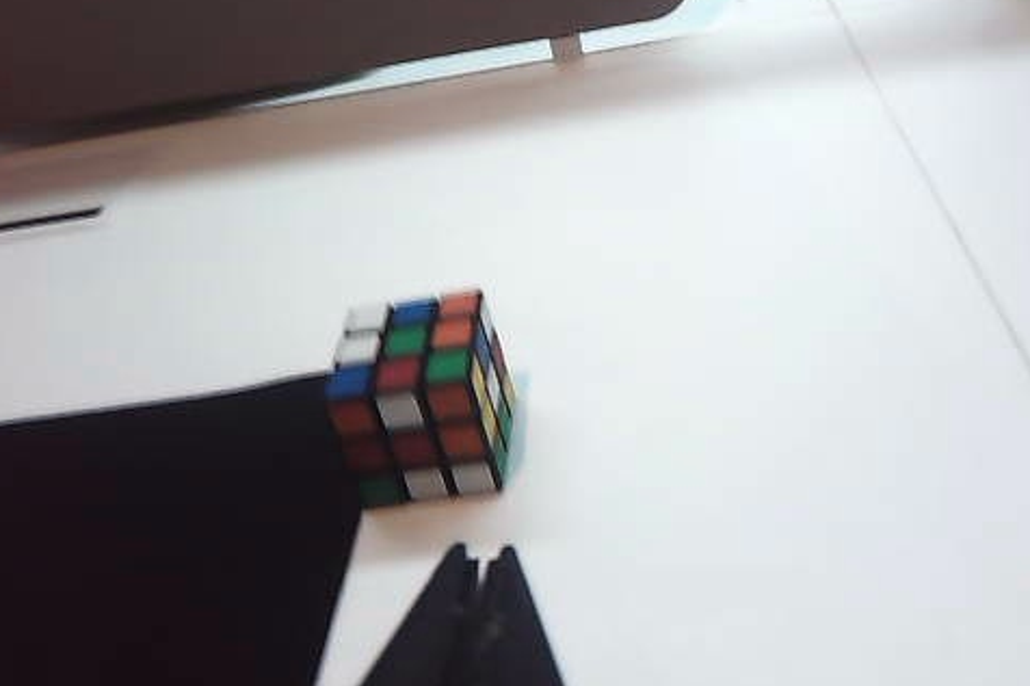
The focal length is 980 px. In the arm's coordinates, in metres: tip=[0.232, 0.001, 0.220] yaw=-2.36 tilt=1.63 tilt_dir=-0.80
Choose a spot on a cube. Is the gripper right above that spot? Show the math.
Cube: pixel (420, 397)
Going straight down, the gripper lands: below the image
Gap right in the image ≈ -0.080 m
Gap up in the image ≈ 0.216 m
Image right, in the arm's axes = (cos(yaw), sin(yaw)) = (cos(-2.36), sin(-2.36)) = (-0.710, -0.704)
Image up, in the arm's axes = (-sin(yaw), cos(yaw)) = (0.704, -0.710)
Move = gap right × image right + gap up × image up = -0.080 × (-0.710, -0.704) + 0.216 × (0.704, -0.710) = (0.209, -0.097) m
Goal = tip + move = (0.232, 0.001) + (0.209, -0.097) = (0.441, -0.096) m
Length of the move = √(0.209² + (-0.097)²) = 0.230 m
Lined up (within 0.02 m)? 0.230 ≥ 0.02, so no
